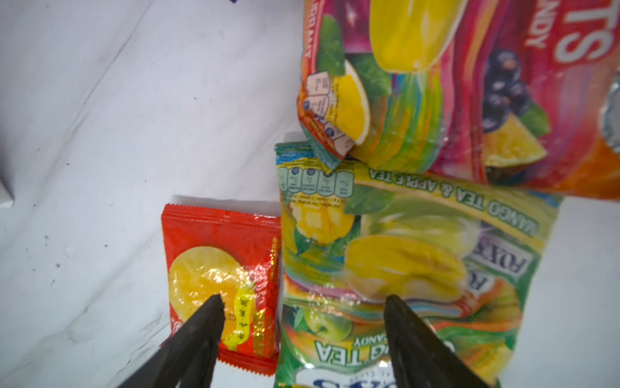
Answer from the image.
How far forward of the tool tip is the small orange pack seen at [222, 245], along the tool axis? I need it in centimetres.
4.2 cm
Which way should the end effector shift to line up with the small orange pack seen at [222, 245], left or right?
left
